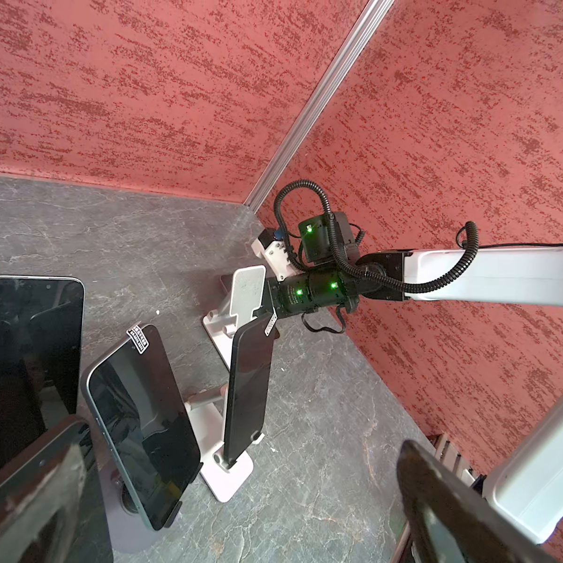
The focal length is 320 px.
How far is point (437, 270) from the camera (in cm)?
37.5
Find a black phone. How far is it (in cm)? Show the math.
Position in the image: (254, 337)
Edges: (233, 464), (259, 316)
Span in pixels = √((259 - 233)² + (464 - 316)²) = 150 px
Physical span ≈ 15.6 cm
Depth = focal length · physical span / span in pixels = 320 · 15.6 / 150 = 33.3 cm
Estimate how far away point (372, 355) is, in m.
0.79
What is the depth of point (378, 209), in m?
0.75
